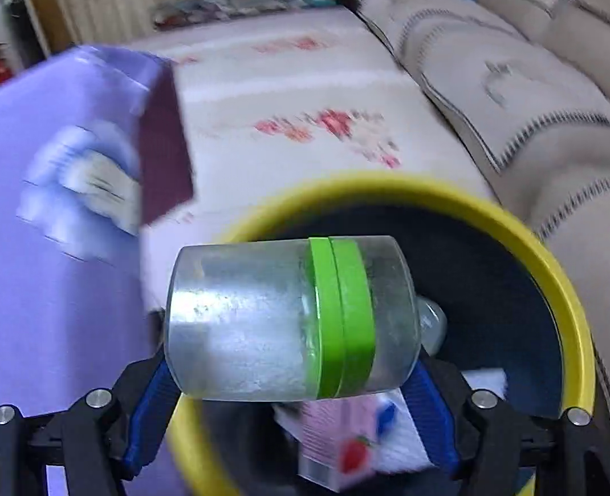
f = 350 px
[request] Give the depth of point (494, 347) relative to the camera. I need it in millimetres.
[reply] roughly 221 mm
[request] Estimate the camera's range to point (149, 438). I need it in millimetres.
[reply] roughly 71 mm
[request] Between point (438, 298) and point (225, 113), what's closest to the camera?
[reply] point (438, 298)
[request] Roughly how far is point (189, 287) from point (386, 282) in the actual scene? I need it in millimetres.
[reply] roughly 55 mm
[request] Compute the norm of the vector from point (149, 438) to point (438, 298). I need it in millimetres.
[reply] roughly 239 mm
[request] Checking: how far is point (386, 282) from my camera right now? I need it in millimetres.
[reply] roughly 95 mm
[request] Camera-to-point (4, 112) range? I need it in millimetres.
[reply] roughly 228 mm
